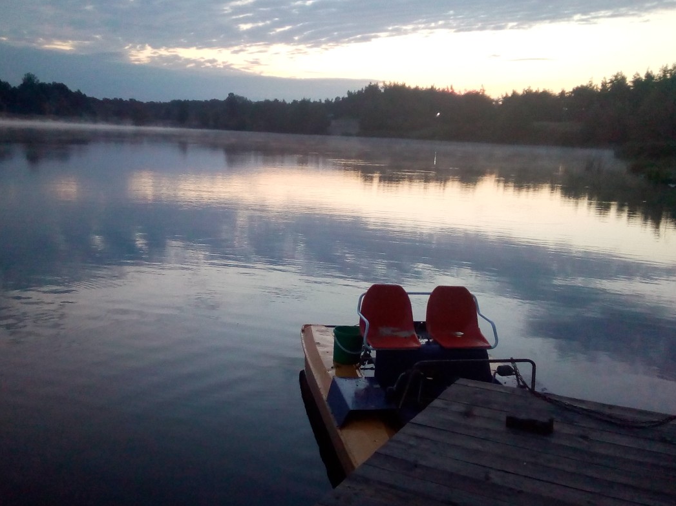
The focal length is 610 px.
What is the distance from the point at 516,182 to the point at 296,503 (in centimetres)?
3180

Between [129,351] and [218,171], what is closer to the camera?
[129,351]

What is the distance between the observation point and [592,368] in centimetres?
786

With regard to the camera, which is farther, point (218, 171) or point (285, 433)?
point (218, 171)

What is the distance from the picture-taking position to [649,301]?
438 inches

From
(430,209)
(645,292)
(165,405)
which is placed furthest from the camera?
(430,209)

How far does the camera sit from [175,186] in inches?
909

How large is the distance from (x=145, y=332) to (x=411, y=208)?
1427cm

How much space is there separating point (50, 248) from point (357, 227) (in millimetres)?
7748

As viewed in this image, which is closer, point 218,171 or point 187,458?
point 187,458

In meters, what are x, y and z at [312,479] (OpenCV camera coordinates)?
(-0.22, 1.90, 5.13)

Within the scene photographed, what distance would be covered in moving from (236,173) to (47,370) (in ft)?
81.1

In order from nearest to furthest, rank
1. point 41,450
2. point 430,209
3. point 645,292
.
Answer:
point 41,450, point 645,292, point 430,209

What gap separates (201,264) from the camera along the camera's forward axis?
37.3ft

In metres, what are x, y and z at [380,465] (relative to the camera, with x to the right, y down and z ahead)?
(0.25, 1.27, 3.66)

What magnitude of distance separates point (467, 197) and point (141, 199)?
13.3 metres

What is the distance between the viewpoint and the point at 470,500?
3316 millimetres

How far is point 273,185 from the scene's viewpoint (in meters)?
25.6

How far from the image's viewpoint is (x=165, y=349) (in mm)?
7223

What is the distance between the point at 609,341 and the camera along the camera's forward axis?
29.1ft

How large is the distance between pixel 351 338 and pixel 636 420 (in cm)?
265

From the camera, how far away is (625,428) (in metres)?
4.38

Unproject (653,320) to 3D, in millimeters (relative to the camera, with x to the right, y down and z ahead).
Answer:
(4989, 1073, 9963)
